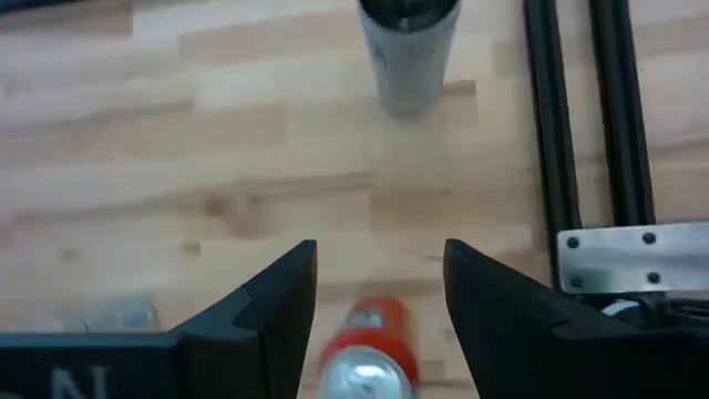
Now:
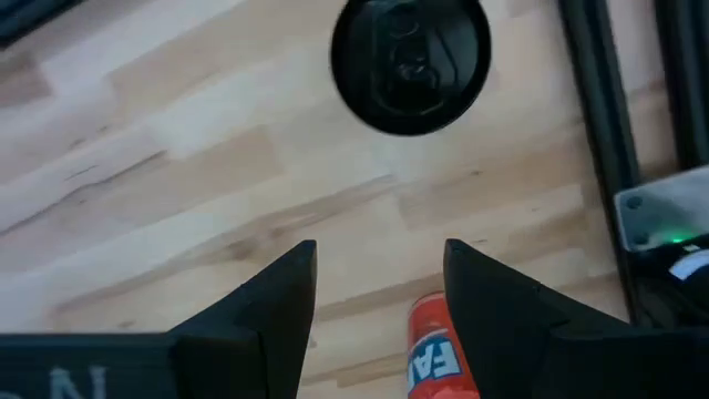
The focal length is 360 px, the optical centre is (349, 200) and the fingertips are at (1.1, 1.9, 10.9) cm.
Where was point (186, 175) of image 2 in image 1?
[201, 126]
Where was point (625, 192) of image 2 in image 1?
[567, 232]
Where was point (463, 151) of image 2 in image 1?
[439, 169]
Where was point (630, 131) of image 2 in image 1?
[576, 189]
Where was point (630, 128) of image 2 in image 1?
[576, 186]
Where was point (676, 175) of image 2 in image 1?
[611, 227]
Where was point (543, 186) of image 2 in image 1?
[499, 219]
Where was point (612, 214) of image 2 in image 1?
[554, 254]
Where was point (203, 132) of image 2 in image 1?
[232, 94]
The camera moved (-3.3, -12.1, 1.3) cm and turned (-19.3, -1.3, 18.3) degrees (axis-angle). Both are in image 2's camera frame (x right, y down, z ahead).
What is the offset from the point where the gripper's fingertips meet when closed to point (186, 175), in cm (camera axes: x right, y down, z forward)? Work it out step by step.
In image 1: (201, 126)
Lens distortion: small
Corrected for the turn = (201, 126) rotated by (19.3, 1.3, -18.3) degrees = (157, 47)
Shift in y = 47 - 175 = -128 px
Pixels from centre = 47 - 200 = -153 px
Depth = (focal length · move down - pixels from centre · move ahead) / shift = (360 · (-12.1) - (-153) · 1.3) / (-128) = (-4356 - (-198.9)) / (-128) = -4157.1 / (-128) = 32.5 cm
Right of the camera = (x - centre x) · depth / focal length = (186 - 349) · 32.5 / 360 = -14.7 cm
Down from the camera = (y - centre y) · depth / focal length = (175 - 200) · 32.5 / 360 = -2.3 cm
Offset = (right, down, depth) - fingertips = (-14.7, -2.3, 32.5) - (1.1, 1.9, 10.9) = (-15.8, -4.2, 21.6) cm
Between the fingers? no
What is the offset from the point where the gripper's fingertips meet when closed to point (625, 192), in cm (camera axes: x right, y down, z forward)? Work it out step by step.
In image 1: (567, 232)
Lens distortion: small
Corrected for the turn = (567, 232) rotated by (19.3, 1.3, -18.3) degrees = (571, 32)
Shift in y = 32 - 192 = -160 px
Pixels from centre = 32 - 200 = -168 px
Depth = (focal length · move down - pixels from centre · move ahead) / shift = (360 · (-12.1) - (-168) · 1.3) / (-160) = (-4356 - (-218.4)) / (-160) = -4137.6 / (-160) = 25.9 cm
Right of the camera ≈ 20.1 cm
Down from the camera ≈ -0.6 cm
Offset = (right, down, depth) - fingertips = (20.1, -0.6, 25.9) - (1.1, 1.9, 10.9) = (19.0, -2.5, 15.0) cm
Between the fingers? no
